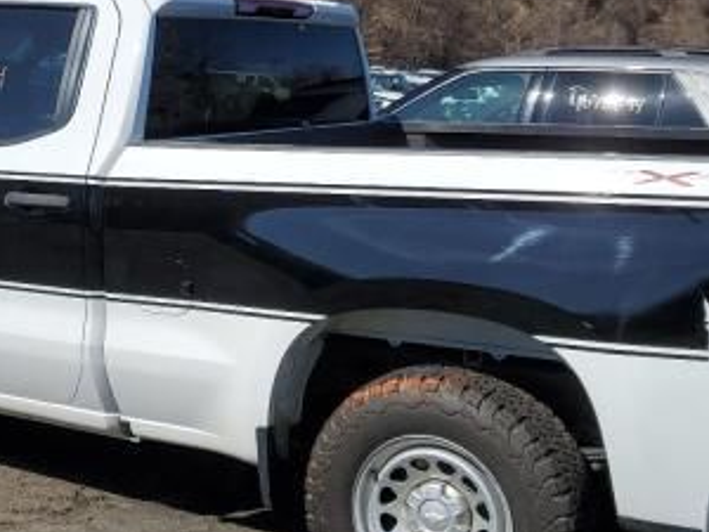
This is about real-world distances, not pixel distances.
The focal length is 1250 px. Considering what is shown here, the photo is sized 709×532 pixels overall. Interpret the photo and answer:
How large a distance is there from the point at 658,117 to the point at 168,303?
415cm

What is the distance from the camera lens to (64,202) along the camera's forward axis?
13.4 feet

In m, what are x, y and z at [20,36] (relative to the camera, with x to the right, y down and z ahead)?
(-1.20, -0.82, 4.41)

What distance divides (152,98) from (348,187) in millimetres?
962

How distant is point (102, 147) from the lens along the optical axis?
160 inches

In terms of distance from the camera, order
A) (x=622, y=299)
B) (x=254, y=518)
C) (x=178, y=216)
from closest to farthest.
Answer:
(x=622, y=299)
(x=178, y=216)
(x=254, y=518)

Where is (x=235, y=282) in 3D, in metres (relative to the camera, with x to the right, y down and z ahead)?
(-0.37, 0.05, 3.81)

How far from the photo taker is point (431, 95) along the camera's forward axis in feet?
27.0

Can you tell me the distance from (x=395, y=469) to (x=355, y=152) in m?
0.94

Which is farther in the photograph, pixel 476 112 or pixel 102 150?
pixel 476 112

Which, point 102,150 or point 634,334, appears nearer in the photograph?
point 634,334

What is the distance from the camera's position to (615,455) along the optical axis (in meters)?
3.39

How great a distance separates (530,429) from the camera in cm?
347

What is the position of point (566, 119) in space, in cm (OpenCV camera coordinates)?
(127, -89, 771)

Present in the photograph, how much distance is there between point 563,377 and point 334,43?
226cm

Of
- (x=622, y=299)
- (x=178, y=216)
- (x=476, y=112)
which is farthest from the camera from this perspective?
(x=476, y=112)

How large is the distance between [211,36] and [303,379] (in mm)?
1388

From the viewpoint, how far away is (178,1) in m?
4.36

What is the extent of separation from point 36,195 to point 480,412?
5.48ft

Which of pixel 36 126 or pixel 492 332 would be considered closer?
pixel 492 332

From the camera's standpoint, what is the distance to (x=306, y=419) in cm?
420

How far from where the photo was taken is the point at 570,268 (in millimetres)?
3327

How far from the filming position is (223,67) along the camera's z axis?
15.1 feet
